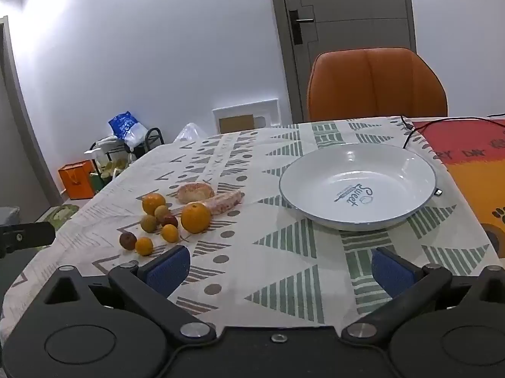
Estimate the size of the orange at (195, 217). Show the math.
Real size ≈ 4.0 cm
Edges: (195, 202), (195, 233)
Size in pixels = 233 - 202 = 31 px
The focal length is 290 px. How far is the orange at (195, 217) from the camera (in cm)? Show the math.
Distance from the camera = focal length * real size / size in pixels = 290 * 4.0 / 31 = 37.4 cm
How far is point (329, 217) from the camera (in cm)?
34.5
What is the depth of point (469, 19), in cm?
86.3
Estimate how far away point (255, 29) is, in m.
1.624
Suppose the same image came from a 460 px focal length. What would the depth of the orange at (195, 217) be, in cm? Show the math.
Distance from the camera = focal length * real size / size in pixels = 460 * 4.0 / 31 = 59.4 cm
